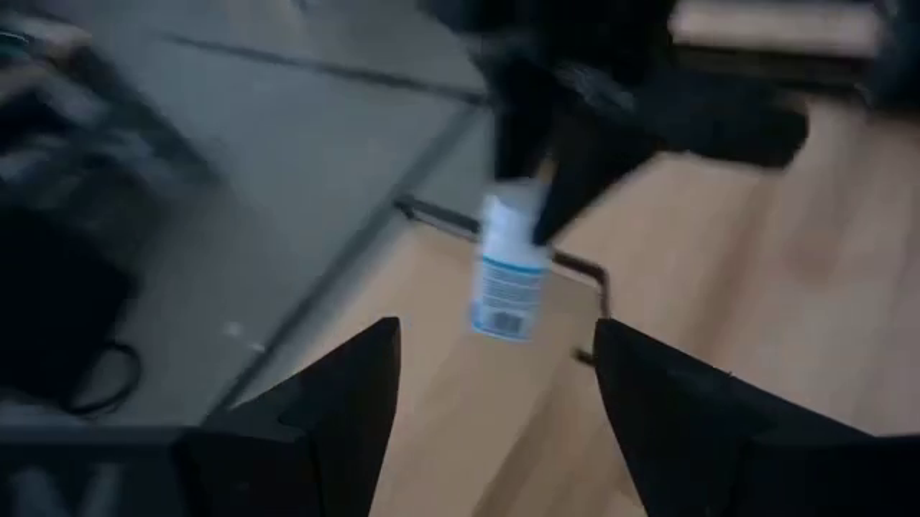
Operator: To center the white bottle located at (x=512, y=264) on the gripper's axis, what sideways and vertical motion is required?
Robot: Right: 1.4cm / down: 2.7cm
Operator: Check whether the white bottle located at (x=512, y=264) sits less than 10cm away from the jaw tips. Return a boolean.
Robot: False
